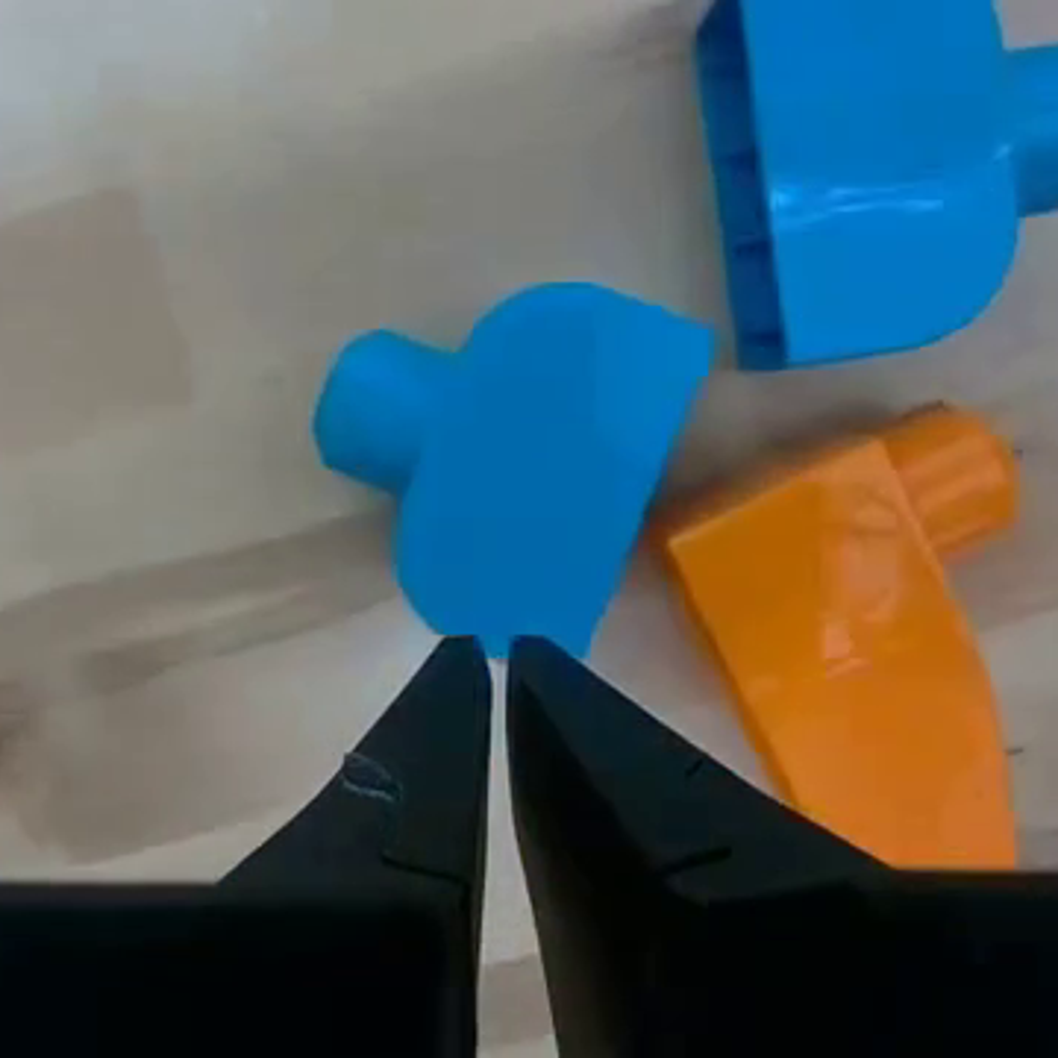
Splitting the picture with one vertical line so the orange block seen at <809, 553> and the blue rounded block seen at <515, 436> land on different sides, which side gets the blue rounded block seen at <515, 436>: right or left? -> left
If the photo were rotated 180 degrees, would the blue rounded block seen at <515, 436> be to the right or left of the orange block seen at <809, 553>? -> right
